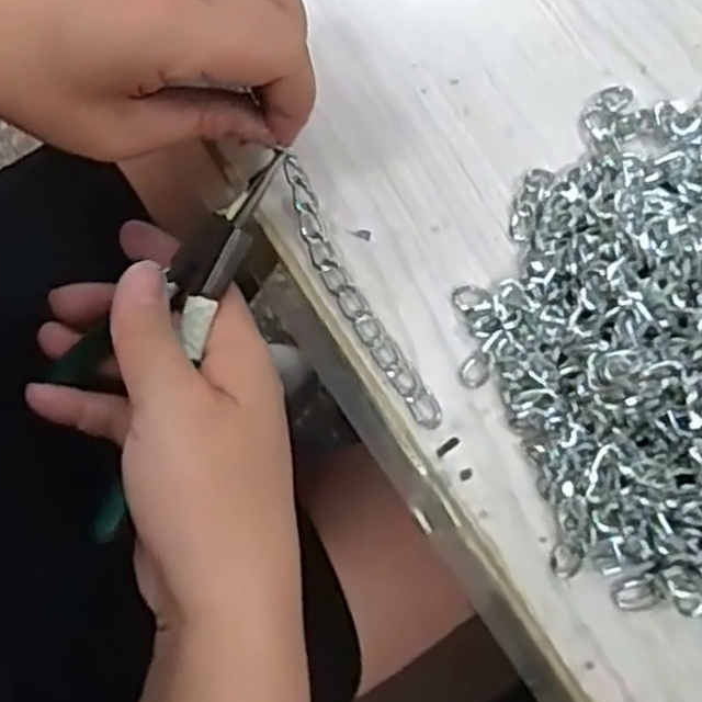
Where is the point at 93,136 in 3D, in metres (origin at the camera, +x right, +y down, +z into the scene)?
(-0.087, -0.073, 0.276)

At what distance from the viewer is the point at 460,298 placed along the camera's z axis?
0.341 metres

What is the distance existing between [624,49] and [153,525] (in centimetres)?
26.2

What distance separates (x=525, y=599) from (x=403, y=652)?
0.941 feet

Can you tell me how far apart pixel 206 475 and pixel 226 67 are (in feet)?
0.429

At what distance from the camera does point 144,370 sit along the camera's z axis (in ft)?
0.944

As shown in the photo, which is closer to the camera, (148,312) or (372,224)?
(148,312)

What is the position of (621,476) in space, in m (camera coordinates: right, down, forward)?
(0.100, 0.044, 0.328)

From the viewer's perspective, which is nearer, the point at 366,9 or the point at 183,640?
the point at 183,640

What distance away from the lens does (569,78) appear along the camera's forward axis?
34.3cm

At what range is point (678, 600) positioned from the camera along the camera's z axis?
33.3 cm

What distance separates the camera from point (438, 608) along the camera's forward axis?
60.6cm

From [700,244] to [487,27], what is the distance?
0.126 metres

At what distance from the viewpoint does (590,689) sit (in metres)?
0.346

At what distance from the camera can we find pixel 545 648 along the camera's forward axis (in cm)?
34.5

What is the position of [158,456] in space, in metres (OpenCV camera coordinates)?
(-0.062, 0.032, 0.280)

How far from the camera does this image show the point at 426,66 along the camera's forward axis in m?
0.344

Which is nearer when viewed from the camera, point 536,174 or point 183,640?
point 183,640

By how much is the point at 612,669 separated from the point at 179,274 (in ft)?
0.726

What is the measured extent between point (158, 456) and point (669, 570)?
19.1 cm

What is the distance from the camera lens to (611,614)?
13.61 inches
